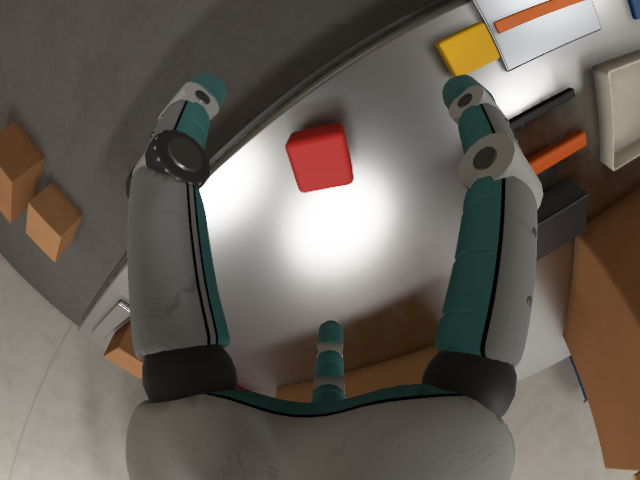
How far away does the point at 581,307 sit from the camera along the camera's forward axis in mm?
449

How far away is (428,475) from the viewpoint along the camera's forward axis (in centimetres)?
2.2

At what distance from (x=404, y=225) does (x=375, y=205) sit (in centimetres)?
6.1

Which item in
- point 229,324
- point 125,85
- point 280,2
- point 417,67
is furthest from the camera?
point 125,85

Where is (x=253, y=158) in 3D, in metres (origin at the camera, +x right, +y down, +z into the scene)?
(-0.091, -0.112, 0.358)

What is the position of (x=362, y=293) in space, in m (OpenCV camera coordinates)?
(0.083, 0.104, 0.524)

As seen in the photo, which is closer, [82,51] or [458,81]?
[458,81]

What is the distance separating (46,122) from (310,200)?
6.582 feet

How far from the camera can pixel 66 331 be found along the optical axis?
263.2 centimetres

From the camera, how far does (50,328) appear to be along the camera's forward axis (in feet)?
7.939

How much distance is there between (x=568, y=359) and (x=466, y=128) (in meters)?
4.651

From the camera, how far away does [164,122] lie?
0.211 feet

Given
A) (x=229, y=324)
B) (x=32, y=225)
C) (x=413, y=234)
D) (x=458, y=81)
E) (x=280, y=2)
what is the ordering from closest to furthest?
1. (x=458, y=81)
2. (x=413, y=234)
3. (x=229, y=324)
4. (x=280, y=2)
5. (x=32, y=225)

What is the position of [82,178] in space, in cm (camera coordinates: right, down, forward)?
(-157.3, -40.7, 131.3)

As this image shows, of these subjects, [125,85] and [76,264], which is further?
[76,264]

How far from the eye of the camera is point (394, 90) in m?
0.290

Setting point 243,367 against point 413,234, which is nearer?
point 413,234

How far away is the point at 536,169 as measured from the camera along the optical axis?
1.027 feet

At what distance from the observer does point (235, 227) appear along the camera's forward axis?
17.17 inches

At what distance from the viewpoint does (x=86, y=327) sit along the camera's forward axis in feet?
2.630

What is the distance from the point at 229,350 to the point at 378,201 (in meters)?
0.610

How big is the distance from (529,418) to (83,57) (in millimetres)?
5593

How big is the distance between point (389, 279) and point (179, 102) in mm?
473
